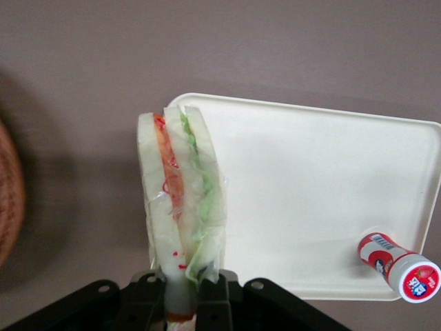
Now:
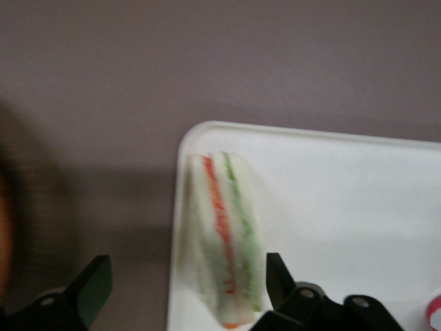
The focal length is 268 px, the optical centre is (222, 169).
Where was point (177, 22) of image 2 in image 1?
[160, 8]
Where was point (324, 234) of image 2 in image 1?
[282, 186]
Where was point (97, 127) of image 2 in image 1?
[92, 97]
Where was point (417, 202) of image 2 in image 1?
[353, 161]
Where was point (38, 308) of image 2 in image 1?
on the gripper
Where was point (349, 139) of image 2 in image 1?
[301, 110]
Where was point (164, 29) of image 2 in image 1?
[148, 14]
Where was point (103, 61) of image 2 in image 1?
[96, 40]
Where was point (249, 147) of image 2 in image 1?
[220, 115]
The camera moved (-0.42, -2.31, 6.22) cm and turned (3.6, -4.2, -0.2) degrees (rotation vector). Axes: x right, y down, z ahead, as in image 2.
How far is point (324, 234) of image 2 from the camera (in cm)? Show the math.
Match in image 1: (282, 186)
Lens distortion: small
Corrected for the turn = (282, 186) rotated by (-3.6, 4.2, 0.2) degrees = (303, 204)
Shift in y = 204 - 234 = -30 px
Pixels from centre = 204 - 169 = 35 px
Depth = (focal length * move down - pixels from centre * move ahead) / shift = (268 * (-2.31) - 35 * 6.22) / (-30) = (-619.08 - 217.7) / (-30) = -836.78 / (-30) = 27.9 cm
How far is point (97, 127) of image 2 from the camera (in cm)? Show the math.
Match in image 1: (92, 97)
Lens distortion: small
Corrected for the turn = (92, 97) rotated by (-3.6, 4.2, 0.2) degrees = (117, 116)
Shift in x = 117 - 97 = 20 px
Pixels from centre = 117 - 222 = -105 px
Depth = (focal length * move right - pixels from centre * move ahead) / shift = (268 * (-0.42) - (-105) * 6.22) / 20 = (-112.56 - (-653.1)) / 20 = 540.54 / 20 = 27.0 cm
